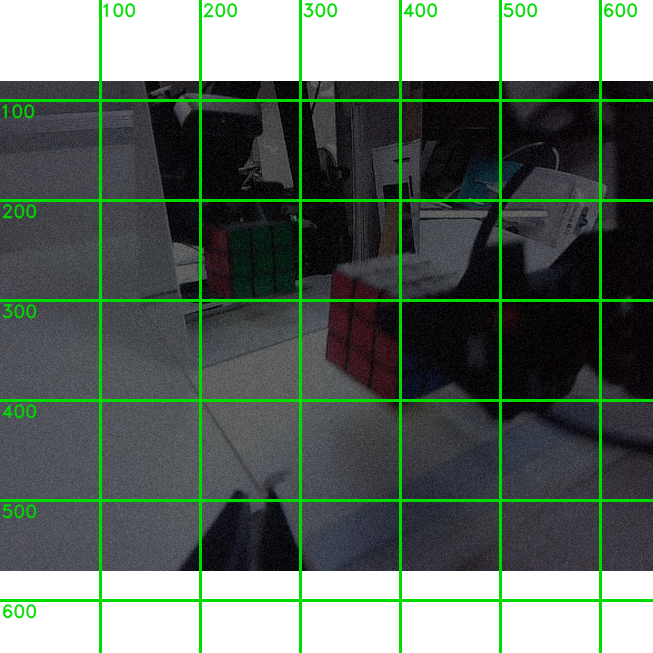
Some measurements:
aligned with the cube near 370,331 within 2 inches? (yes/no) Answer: No
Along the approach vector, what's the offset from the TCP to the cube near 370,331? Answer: Approx. 6.1 inches
